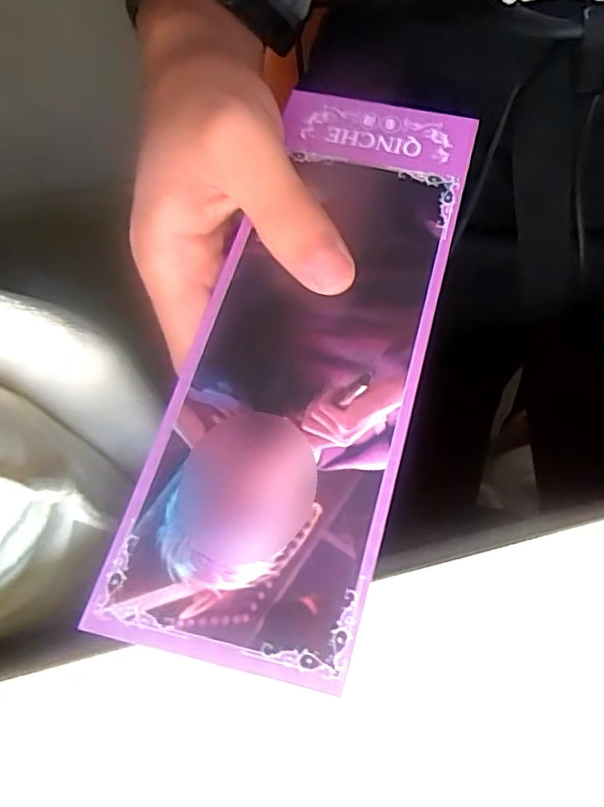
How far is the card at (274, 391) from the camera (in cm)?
19.8
